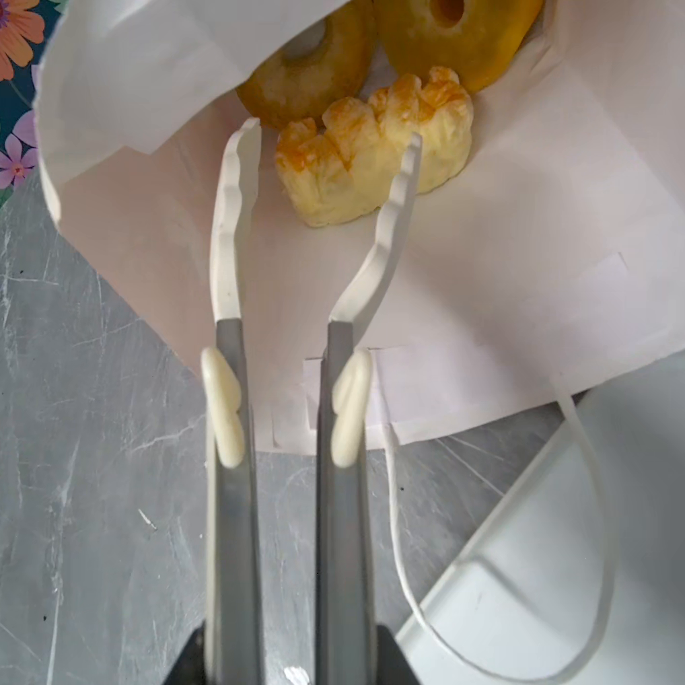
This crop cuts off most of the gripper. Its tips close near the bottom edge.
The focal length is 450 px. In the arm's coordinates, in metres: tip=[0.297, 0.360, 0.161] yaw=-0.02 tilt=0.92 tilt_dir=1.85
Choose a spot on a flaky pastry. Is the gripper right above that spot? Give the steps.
Flaky pastry: at (361, 159)
Spot straight below the gripper: (283, 649)
Gap right in the image ≈ 0.012 m
Gap up in the image ≈ 0.221 m
Image right, in the arm's axes = (cos(yaw), sin(yaw)) = (cos(-0.02), sin(-0.02)) = (1.000, -0.020)
Image up, in the arm's axes = (-sin(yaw), cos(yaw)) = (0.020, 1.000)
Move = gap right · image right + gap up · image up = 0.012 · (1.000, -0.020) + 0.221 · (0.020, 1.000) = (0.016, 0.221) m
Goal = tip + move = (0.297, 0.360) + (0.016, 0.221) = (0.313, 0.581) m
Length of the move = √(0.016² + 0.221²) = 0.222 m
Lined up (within 0.02 m)? 0.222 ≥ 0.02, so no
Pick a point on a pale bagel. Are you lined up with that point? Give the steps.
Pale bagel: at (310, 85)
Spot straight below the gripper: (283, 649)
Gap right in the image ≈ -0.015 m, ignoring height (the point only appears right of the landing spot because of the viewpoint)
Gap up in the image ≈ 0.285 m
Image right, in the arm's axes = (cos(yaw), sin(yaw)) = (cos(-0.02), sin(-0.02)) = (1.000, -0.020)
Image up, in the arm's axes = (-sin(yaw), cos(yaw)) = (0.020, 1.000)
Move = gap right · image right + gap up · image up = -0.015 · (1.000, -0.020) + 0.285 · (0.020, 1.000) = (-0.009, 0.285) m
Goal = tip + move = (0.297, 0.360) + (-0.009, 0.285) = (0.288, 0.645) m
Length of the move = √((-0.009)² + 0.285²) = 0.285 m
Lined up (within 0.02 m)? 0.285 ≥ 0.02, so no
